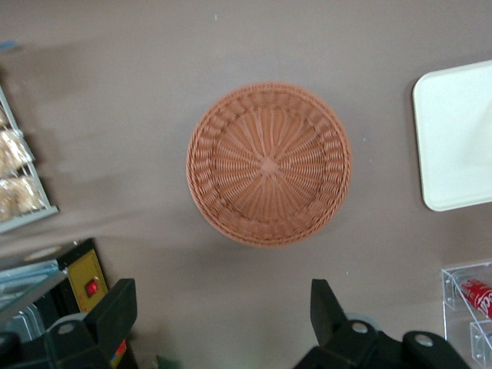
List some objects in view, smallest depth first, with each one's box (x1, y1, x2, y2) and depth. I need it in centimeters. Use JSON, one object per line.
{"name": "clear plastic food package", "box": [0, 105, 9, 127], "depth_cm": 55.5}
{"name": "clear plastic food package", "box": [0, 129, 33, 178], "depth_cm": 55.8}
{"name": "white plastic tray", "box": [413, 61, 492, 211], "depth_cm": 56.0}
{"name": "round wicker basket", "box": [187, 82, 351, 247], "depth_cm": 56.8}
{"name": "clear plastic food package", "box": [0, 176, 45, 221], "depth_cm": 56.8}
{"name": "light gray rack", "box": [0, 86, 58, 233], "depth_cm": 57.7}
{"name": "clear acrylic box", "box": [442, 262, 492, 369], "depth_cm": 63.6}

